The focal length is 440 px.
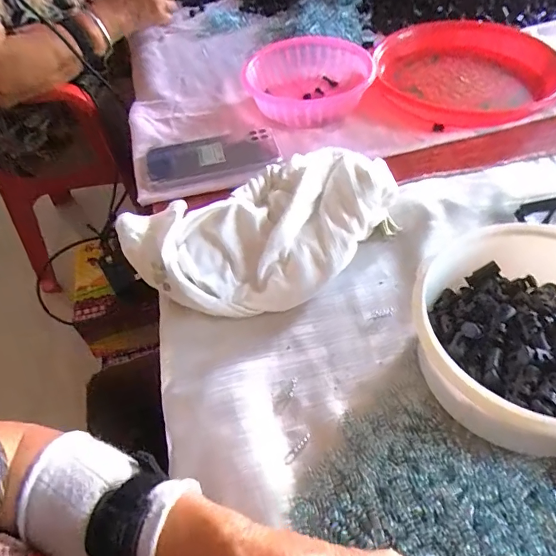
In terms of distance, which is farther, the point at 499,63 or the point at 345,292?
the point at 499,63

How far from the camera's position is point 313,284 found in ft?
1.33

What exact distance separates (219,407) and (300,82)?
58.2cm

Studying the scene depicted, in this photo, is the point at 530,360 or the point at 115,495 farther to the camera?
the point at 530,360

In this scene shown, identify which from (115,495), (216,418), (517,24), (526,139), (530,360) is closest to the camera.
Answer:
(115,495)

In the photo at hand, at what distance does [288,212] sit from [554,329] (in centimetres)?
23.1

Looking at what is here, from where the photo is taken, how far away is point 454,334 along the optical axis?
319 millimetres

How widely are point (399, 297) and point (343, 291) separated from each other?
52 millimetres

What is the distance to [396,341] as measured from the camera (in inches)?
14.72

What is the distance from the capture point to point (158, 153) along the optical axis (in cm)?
57.7

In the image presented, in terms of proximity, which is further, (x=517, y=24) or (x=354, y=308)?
(x=517, y=24)

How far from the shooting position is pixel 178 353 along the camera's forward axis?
0.39m

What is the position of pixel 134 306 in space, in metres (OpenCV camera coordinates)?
(-0.259, 0.052, 0.791)

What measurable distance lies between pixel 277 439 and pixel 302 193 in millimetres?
224

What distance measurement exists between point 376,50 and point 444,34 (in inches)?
5.37

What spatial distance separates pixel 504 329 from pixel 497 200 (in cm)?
20.3

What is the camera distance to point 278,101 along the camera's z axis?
59.1 centimetres

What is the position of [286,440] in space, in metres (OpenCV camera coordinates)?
(0.006, 0.123, 0.331)

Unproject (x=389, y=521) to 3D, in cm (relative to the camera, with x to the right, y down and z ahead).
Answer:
(7.0, 15.4, 27.6)

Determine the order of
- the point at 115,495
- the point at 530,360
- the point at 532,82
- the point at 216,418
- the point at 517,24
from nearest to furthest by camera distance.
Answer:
the point at 115,495 < the point at 530,360 < the point at 216,418 < the point at 532,82 < the point at 517,24

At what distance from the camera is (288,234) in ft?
1.33

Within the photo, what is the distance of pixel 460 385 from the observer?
276mm

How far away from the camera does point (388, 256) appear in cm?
43.8
